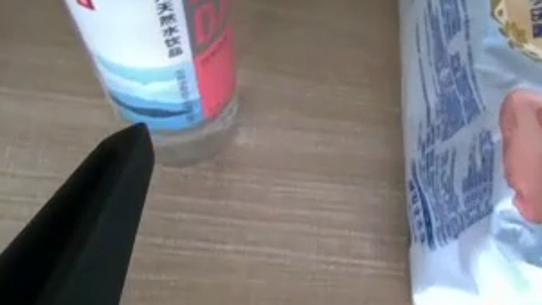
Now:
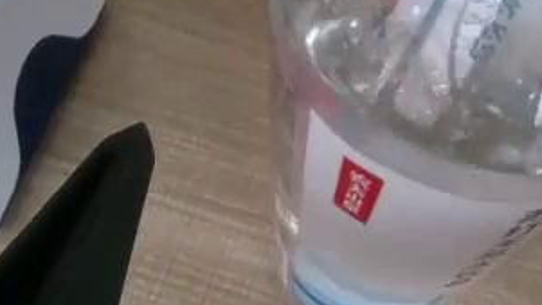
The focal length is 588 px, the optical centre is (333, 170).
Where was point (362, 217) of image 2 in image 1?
[91, 3]
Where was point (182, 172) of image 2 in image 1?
[46, 73]
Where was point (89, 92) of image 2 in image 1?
out of view
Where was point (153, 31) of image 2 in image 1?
out of view
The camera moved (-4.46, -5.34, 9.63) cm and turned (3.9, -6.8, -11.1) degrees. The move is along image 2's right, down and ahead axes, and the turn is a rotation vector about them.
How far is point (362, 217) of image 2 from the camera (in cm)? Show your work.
In image 1: (91, 3)
Lens distortion: small
Without the rotation = (91, 3) rotated by (-3.9, 6.8, 11.1) degrees = (203, 16)
Disparity in y = 16 - 217 = -201 px
Pixels from centre = 16 - 170 = -154 px
Depth = (focal length * move down - pixels from centre * move ahead) / disparity = (588 * (-5.34) - (-154) * 9.63) / (-201) = (-3139.92 - (-1483.02)) / (-201) = -1656.9 / (-201) = 8.2 cm
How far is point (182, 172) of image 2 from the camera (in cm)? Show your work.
In image 1: (46, 73)
Lens distortion: small
Without the rotation = (46, 73) rotated by (-3.9, 6.8, 11.1) degrees = (149, 73)
Disparity in y = 73 - 172 = -99 px
Pixels from centre = 73 - 170 = -97 px
Depth = (focal length * move down - pixels from centre * move ahead) / disparity = (588 * (-5.34) - (-97) * 9.63) / (-99) = (-3139.92 - (-934.11)) / (-99) = -2205.81 / (-99) = 22.3 cm
